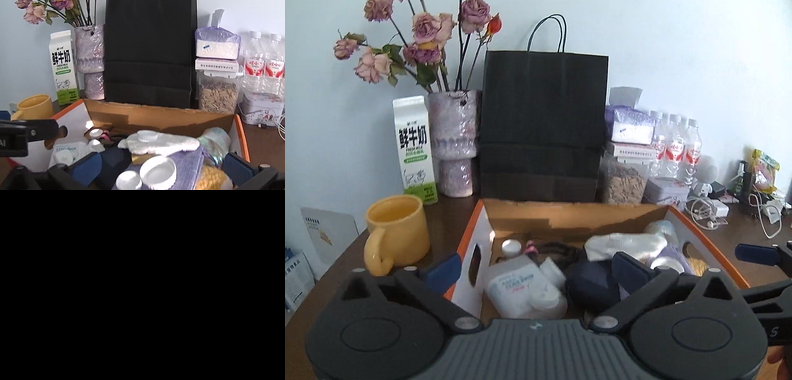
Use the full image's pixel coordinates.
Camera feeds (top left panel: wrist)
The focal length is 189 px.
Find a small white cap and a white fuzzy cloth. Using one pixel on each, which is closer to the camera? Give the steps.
Small white cap: at (128, 183), depth ≈ 19.5 cm
White fuzzy cloth: at (163, 141), depth ≈ 25.1 cm
Comparison: 19.5 < 25.1
Answer: small white cap
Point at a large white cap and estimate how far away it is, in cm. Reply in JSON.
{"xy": [158, 173], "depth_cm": 21.0}
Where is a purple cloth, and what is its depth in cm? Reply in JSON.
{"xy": [186, 169], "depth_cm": 20.9}
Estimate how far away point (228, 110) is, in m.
0.459
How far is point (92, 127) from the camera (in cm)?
41.3
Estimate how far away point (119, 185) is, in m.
0.188
